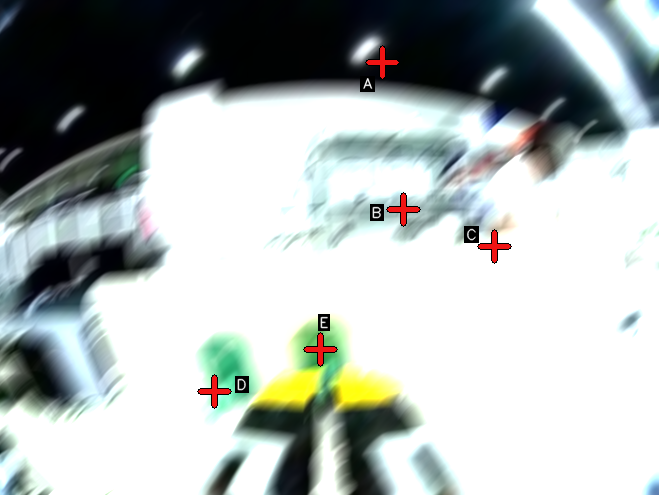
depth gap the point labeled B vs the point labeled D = 258.0 centimetres
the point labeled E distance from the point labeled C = 12.0 centimetres
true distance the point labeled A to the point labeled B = 170.6 centimetres
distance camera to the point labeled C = 13.5 centimetres
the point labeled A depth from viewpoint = 223.3 centimetres
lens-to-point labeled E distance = 12.2 centimetres
